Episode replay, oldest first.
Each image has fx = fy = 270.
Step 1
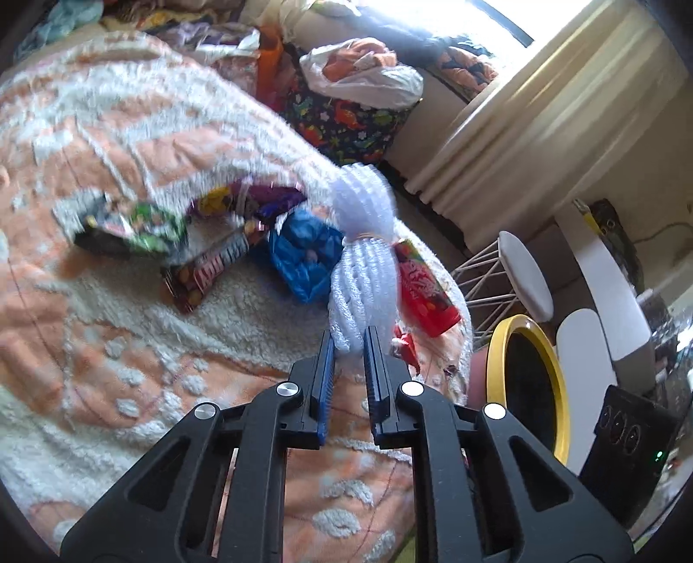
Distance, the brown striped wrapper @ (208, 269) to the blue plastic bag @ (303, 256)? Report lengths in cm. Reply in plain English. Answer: The brown striped wrapper @ (208, 269) and the blue plastic bag @ (303, 256) are 6.3 cm apart.
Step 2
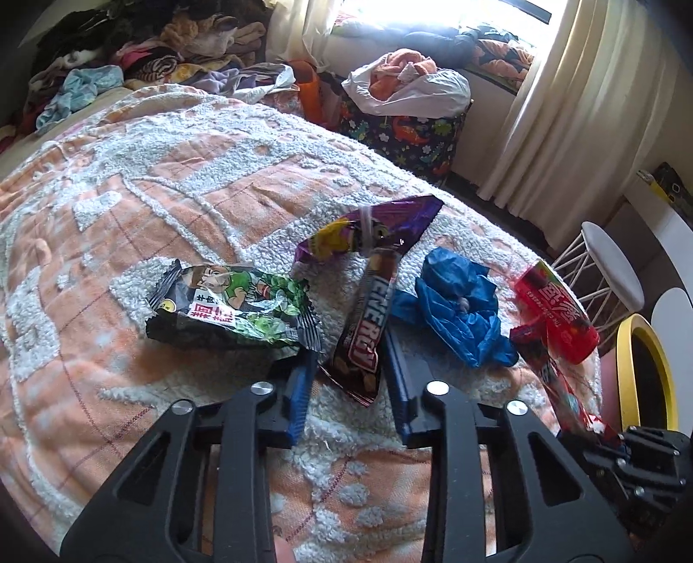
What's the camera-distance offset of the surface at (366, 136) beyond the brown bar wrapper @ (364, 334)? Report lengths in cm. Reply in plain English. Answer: Along the optical axis, the surface at (366, 136) is offset behind the brown bar wrapper @ (364, 334) by 81.5 cm.
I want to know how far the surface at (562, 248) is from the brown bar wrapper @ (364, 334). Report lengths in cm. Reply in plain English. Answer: A string stretched from the surface at (562, 248) to the brown bar wrapper @ (364, 334) would measure 138.1 cm.
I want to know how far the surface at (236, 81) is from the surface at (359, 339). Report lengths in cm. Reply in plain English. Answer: distance from the surface at (236, 81) to the surface at (359, 339) is roughly 114.1 cm
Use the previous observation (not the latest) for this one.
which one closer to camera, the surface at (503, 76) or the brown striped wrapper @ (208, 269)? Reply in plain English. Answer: Of the two, the surface at (503, 76) and the brown striped wrapper @ (208, 269), the one nearest the camera is the brown striped wrapper @ (208, 269).
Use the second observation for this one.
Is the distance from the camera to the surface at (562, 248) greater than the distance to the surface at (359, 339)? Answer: Yes.
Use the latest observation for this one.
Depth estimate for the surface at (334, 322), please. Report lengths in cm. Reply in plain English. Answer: The surface at (334, 322) lies at roughly 12.8 cm from the camera.
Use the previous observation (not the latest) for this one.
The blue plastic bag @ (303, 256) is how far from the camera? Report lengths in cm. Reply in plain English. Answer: Along the camera's viewing axis, the blue plastic bag @ (303, 256) is 17.2 cm out.
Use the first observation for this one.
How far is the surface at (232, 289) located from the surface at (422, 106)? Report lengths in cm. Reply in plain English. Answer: Measured in 3D, the distance from the surface at (232, 289) to the surface at (422, 106) is 129.6 cm.
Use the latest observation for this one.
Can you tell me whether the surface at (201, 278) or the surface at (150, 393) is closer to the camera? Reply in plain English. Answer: Looking at the surface at (201, 278) and the surface at (150, 393), what sits nearer the lens is the surface at (150, 393).
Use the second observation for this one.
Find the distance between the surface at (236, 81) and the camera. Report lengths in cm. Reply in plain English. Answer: The z-distance from the camera to the surface at (236, 81) is 78.8 cm.
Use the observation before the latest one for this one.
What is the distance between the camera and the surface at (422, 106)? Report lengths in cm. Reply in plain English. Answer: The surface at (422, 106) appears at a camera distance of 105.6 cm.
